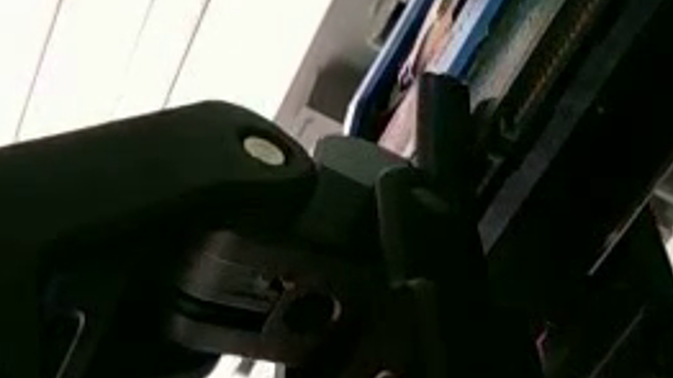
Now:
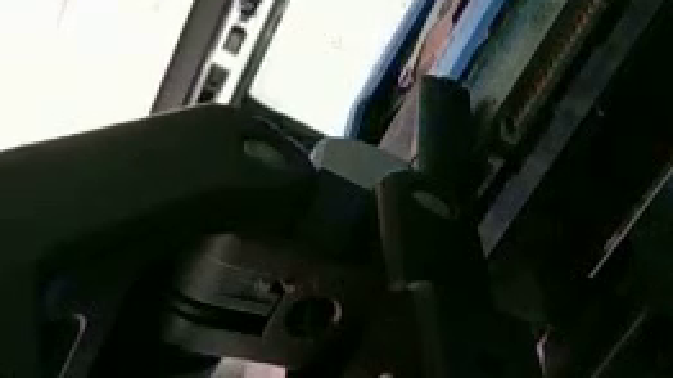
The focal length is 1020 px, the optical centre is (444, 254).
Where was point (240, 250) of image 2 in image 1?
on the gripper
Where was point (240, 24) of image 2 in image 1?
out of view
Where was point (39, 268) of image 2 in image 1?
on the gripper
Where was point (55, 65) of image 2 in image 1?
out of view
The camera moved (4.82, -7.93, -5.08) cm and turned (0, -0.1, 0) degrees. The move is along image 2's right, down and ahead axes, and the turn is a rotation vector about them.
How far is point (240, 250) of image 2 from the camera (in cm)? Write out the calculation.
Match in image 1: it moves with the camera, so can't triangulate
Depth by eye ≈ 10.4 cm
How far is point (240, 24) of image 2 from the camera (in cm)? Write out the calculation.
Match in image 1: out of view, so can't triangulate
Depth by eye ≈ 31.1 cm
